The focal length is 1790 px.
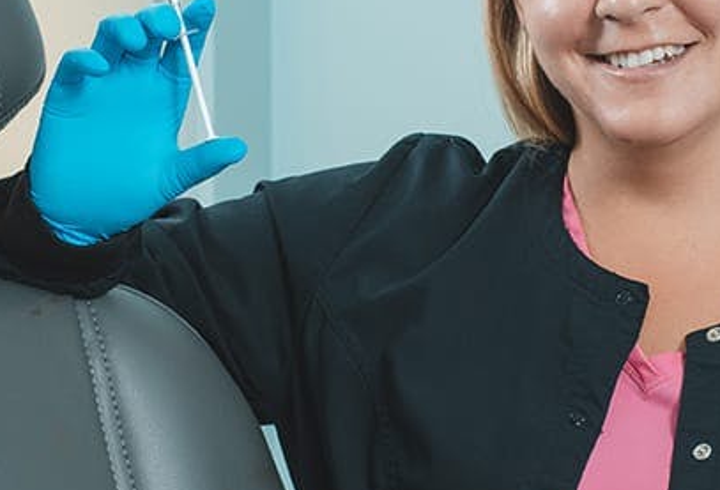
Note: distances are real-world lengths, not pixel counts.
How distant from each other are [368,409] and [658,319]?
0.22 m

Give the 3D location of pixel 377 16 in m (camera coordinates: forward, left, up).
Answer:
(2.08, -0.02, 0.27)

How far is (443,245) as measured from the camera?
1.34 m

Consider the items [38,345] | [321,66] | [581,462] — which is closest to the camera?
[38,345]

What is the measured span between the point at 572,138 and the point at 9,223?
507mm

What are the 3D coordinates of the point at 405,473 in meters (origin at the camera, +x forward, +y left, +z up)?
(1.28, -0.03, -0.16)

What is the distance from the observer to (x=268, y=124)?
2.20m

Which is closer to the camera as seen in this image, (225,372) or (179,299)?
(225,372)

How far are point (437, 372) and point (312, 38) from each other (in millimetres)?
941

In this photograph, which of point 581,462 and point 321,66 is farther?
point 321,66

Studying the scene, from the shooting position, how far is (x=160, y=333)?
106cm

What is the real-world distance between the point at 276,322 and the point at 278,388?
0.17 ft

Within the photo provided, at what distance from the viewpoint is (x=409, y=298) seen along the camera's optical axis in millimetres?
1296

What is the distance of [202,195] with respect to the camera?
2183 millimetres

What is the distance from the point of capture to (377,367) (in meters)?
1.29

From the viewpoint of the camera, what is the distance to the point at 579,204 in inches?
52.7

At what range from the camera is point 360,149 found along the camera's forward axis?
2.12 meters

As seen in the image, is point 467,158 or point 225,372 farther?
point 467,158

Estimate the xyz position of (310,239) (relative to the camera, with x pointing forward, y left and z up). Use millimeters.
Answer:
(1336, 36, 4)

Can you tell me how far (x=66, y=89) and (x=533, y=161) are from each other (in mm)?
412

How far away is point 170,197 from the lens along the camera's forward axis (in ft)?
3.78

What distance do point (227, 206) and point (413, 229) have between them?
0.46 ft

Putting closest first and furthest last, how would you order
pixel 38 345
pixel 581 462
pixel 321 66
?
pixel 38 345
pixel 581 462
pixel 321 66
